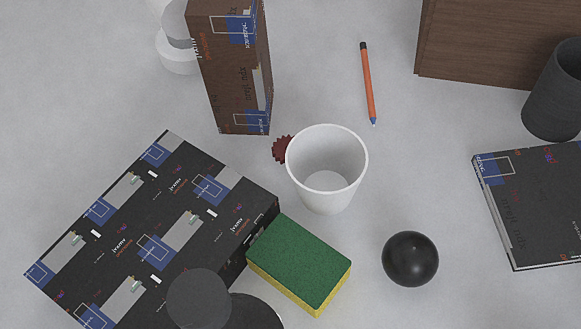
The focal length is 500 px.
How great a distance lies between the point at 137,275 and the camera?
507 millimetres

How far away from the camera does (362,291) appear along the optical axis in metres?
0.548

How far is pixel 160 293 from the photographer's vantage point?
19.55 inches

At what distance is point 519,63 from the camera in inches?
25.27

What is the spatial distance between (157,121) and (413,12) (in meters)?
0.415

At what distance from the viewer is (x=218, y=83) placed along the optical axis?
57.8 cm

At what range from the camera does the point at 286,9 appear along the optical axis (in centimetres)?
78.6

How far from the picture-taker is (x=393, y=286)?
1.802 feet

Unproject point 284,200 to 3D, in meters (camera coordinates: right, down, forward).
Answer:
(-0.007, 0.044, 0.611)

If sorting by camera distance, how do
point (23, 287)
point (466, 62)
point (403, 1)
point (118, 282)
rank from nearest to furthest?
point (118, 282) → point (23, 287) → point (466, 62) → point (403, 1)

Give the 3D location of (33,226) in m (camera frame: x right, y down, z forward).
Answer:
(-0.310, 0.075, 0.610)

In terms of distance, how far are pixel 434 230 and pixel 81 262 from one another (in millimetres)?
386

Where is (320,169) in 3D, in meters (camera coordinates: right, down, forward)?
(0.037, 0.006, 0.624)

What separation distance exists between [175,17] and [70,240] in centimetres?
29.9

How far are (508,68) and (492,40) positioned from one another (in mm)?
56

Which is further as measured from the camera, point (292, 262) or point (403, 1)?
point (403, 1)

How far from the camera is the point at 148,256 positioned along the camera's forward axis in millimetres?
518

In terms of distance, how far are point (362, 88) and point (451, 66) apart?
4.74 inches

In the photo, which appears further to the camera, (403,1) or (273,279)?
(403,1)

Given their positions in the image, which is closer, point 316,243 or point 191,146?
point 316,243

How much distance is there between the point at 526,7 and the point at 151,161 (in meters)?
0.460

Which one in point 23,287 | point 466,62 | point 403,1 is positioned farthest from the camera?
point 403,1

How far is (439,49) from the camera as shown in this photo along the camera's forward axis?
2.139 ft
